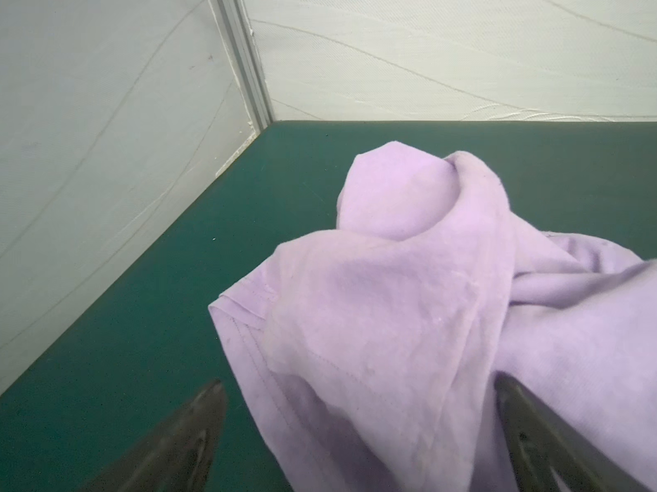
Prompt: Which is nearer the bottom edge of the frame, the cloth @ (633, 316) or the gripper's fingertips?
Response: The gripper's fingertips

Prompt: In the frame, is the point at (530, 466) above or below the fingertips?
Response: Below

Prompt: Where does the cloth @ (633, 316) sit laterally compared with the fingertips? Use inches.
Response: Right: 3.9 inches

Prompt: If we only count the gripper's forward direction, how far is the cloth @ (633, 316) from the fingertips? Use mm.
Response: ~16 millimeters

